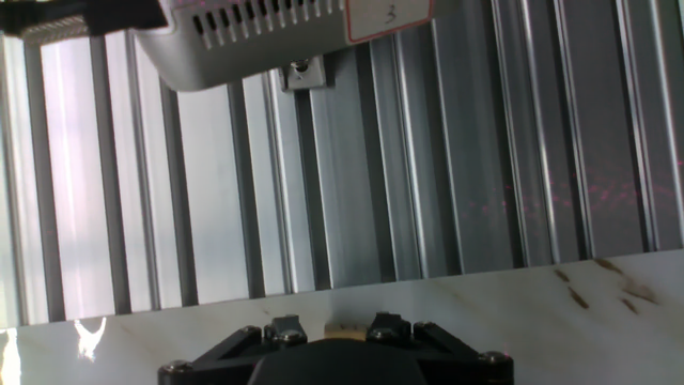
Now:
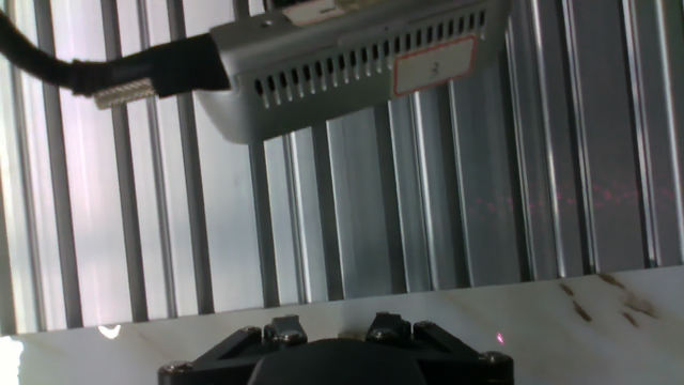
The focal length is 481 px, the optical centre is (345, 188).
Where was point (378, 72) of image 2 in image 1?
[329, 12]
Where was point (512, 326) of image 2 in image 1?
[505, 315]
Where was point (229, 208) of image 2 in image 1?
[213, 197]
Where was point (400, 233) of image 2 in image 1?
[388, 220]
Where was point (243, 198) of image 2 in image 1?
[227, 187]
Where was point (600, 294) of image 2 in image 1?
[597, 280]
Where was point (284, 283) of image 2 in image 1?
[270, 275]
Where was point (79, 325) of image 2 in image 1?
[61, 319]
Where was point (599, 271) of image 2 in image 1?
[595, 256]
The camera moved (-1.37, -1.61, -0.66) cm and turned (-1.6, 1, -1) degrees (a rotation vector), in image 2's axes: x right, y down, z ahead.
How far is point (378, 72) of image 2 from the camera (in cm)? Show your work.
In image 1: (329, 12)
Lens distortion: small
With the camera's turn undone = (329, 12) rotated by (1.6, -1, 1) degrees = (324, -4)
Parallax in y = -4 − 72 = -76 px
Pixels from centre = -4 − 188 = -192 px
Depth = (focal length × move down − pixels from centre × move ahead) ÷ parallax = (481 × (-1.61) − (-192) × (-0.66)) ÷ (-76) = (-774.41 − 126.72) ÷ (-76) = -901.13 ÷ (-76) = 11.9 cm
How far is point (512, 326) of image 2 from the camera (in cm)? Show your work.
In image 1: (505, 315)
Lens distortion: small
With the camera's turn undone = (505, 315) rotated by (1.6, -1, 1) degrees = (493, 303)
Parallax in y = 303 − 326 = -23 px
Pixels from centre = 303 − 188 = 115 px
Depth = (focal length × move down − pixels from centre × move ahead) ÷ parallax = (481 × (-1.61) − 115 × (-0.66)) ÷ (-23) = (-774.41 − (-75.9)) ÷ (-23) = -698.51 ÷ (-23) = 30.4 cm
